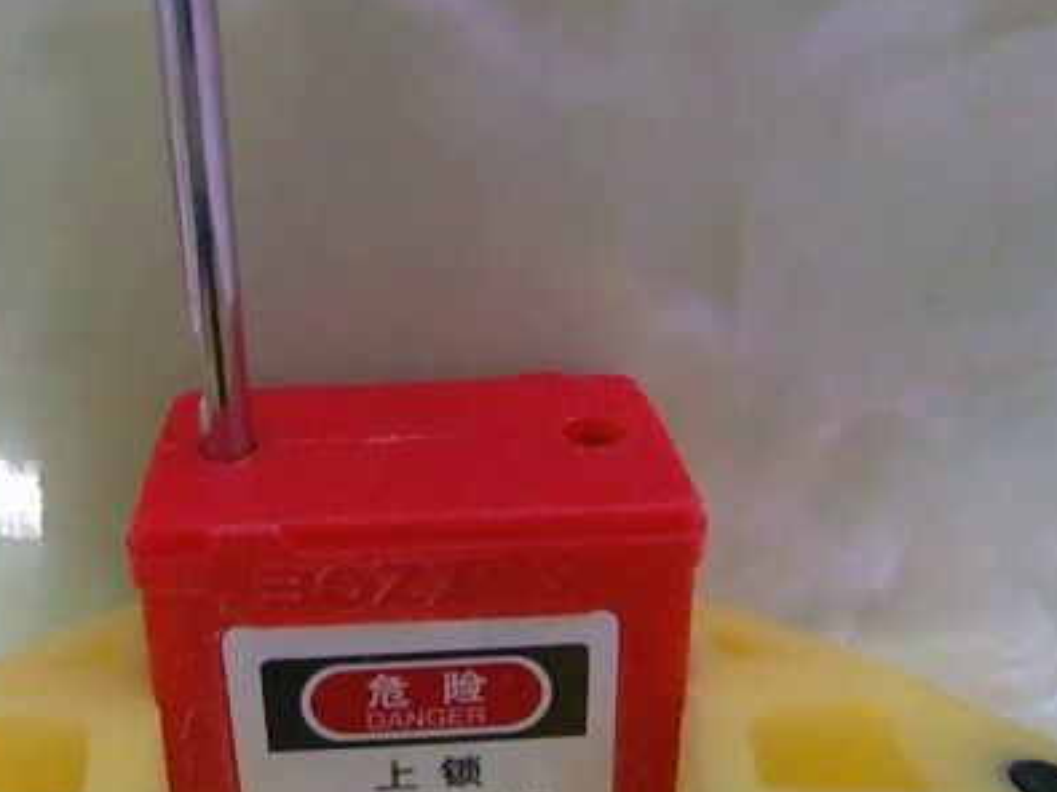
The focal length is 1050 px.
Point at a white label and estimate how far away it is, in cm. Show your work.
Pixel: (440, 753)
Edge pixels: (236, 750), (614, 750)
Size in pixels = 614 − 236 = 378 px
Real size ≈ 2.6 cm
Distance = focal length × real size ÷ size in pixels = 1050 × 2.6 ÷ 378 = 7.2 cm
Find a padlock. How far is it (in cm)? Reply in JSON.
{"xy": [418, 592], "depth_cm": 6.9}
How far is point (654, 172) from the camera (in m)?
0.084
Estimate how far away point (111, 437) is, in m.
0.089
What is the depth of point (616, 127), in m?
0.083
